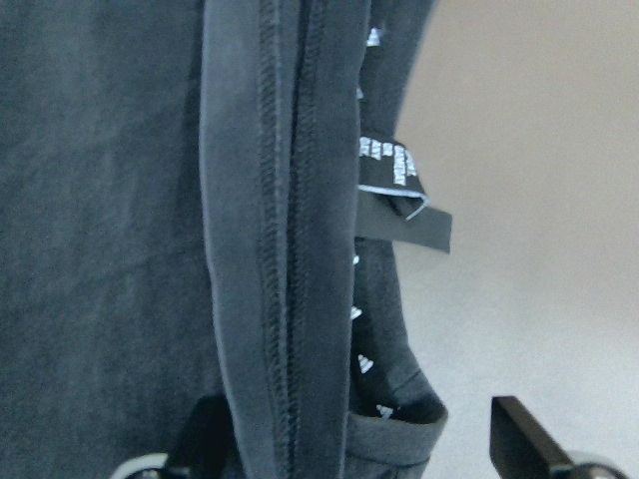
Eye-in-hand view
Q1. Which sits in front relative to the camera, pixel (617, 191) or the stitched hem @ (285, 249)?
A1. the stitched hem @ (285, 249)

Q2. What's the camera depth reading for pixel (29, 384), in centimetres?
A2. ~15 cm

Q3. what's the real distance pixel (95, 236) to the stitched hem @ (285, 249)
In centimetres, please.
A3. ~7 cm

